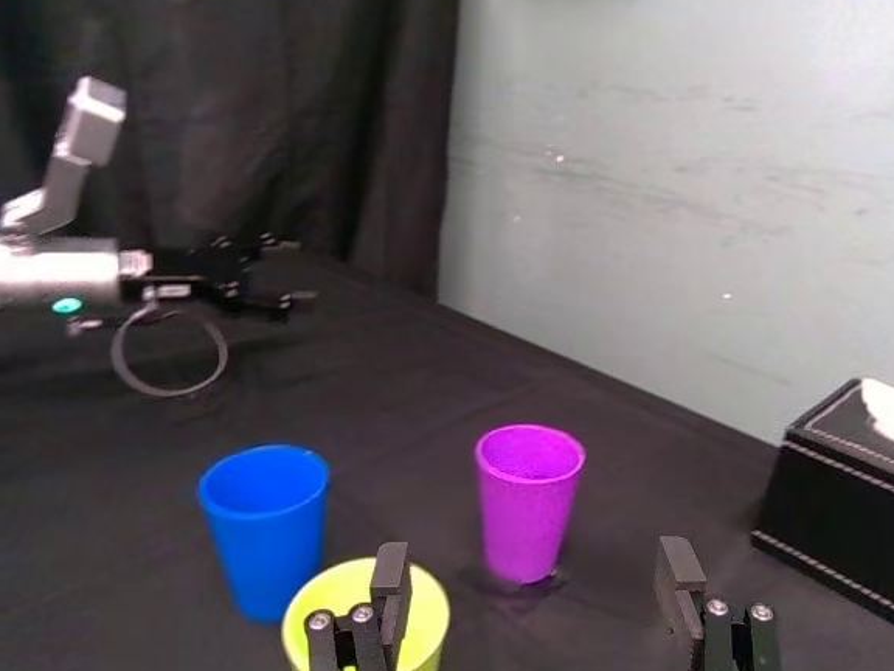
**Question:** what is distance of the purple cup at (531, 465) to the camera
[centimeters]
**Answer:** roughly 39.8cm

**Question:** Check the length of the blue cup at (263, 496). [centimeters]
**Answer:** roughly 9.5cm

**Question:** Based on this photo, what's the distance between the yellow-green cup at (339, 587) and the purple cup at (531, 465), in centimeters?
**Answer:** roughly 16.4cm

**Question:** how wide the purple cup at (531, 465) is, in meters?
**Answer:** roughly 0.052m

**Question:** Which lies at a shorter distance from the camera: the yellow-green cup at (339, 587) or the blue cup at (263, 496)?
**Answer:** the yellow-green cup

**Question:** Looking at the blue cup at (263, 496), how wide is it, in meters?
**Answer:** roughly 0.054m

